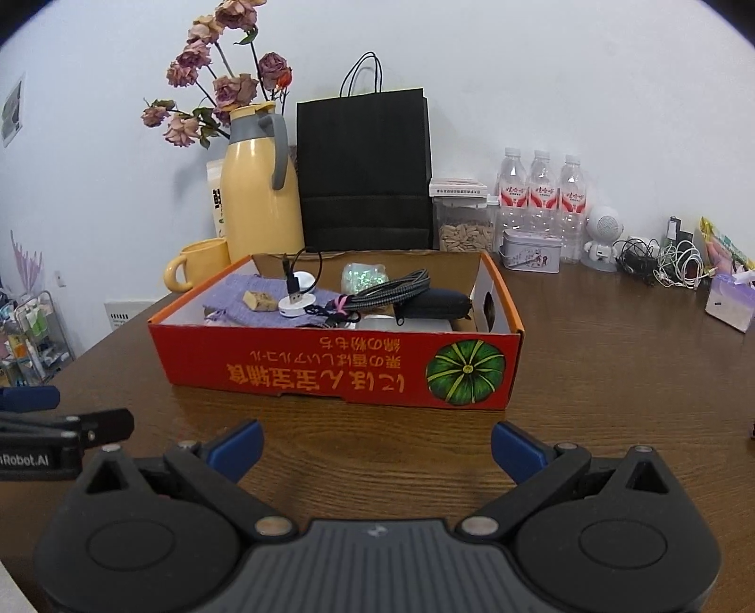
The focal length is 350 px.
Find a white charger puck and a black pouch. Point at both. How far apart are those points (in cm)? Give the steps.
White charger puck: at (289, 309), depth ≈ 34.3 cm
Black pouch: at (452, 305), depth ≈ 30.8 cm
Gap across the image ≈ 15.5 cm
Depth gap = 34.3 − 30.8 = 3.5 cm
Total distance = √(gap across the image² + depth gap²) = √(15.5² + 3.5²) = 15.9 cm
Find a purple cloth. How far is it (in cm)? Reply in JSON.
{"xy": [224, 299], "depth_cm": 32.8}
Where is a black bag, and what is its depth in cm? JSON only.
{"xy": [363, 152], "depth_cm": 57.9}
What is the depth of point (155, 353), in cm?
38.1
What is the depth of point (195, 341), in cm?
27.9
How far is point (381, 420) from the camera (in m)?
0.269
